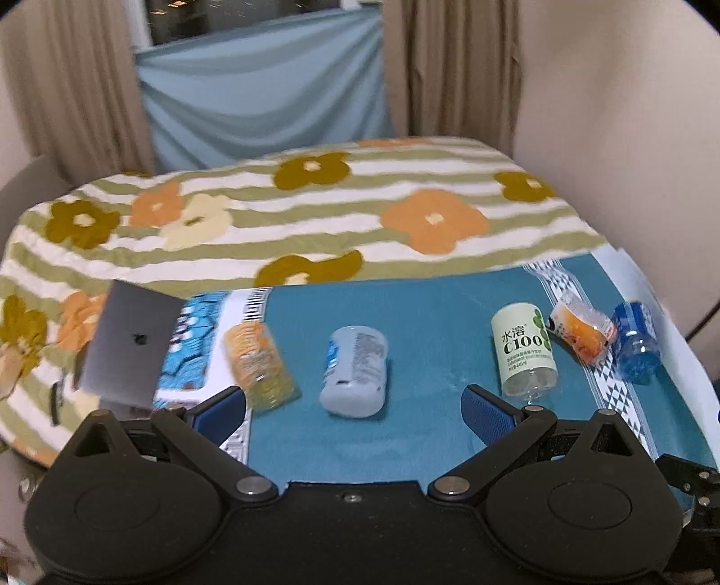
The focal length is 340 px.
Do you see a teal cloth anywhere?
yep
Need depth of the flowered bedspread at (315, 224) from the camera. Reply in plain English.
Depth: 86.1 cm.
